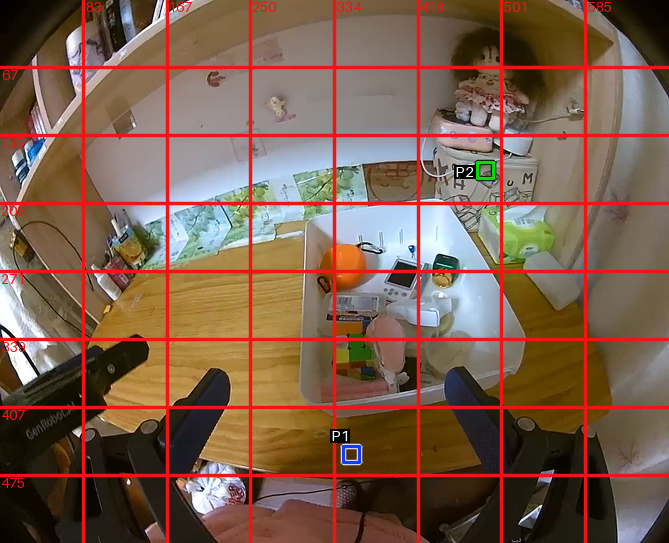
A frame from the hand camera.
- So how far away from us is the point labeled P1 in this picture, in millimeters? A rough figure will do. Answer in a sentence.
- It's 250 mm away.
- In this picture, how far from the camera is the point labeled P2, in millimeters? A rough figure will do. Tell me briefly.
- 342 mm from the camera.
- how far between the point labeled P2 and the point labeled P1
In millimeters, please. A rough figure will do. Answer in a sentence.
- I'd say 458 mm.
